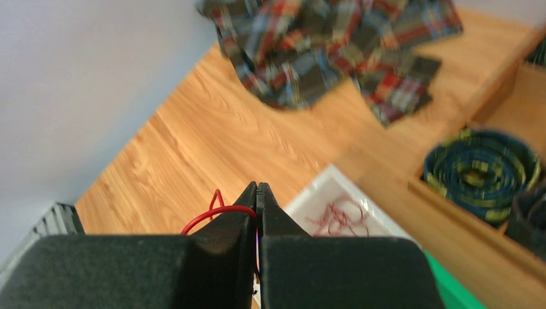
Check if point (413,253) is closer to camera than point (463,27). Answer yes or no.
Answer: yes
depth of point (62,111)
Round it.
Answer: 20 in
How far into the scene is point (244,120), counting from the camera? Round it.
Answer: 19 in
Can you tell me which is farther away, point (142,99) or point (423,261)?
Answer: point (142,99)
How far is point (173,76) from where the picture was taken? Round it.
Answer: 24 in
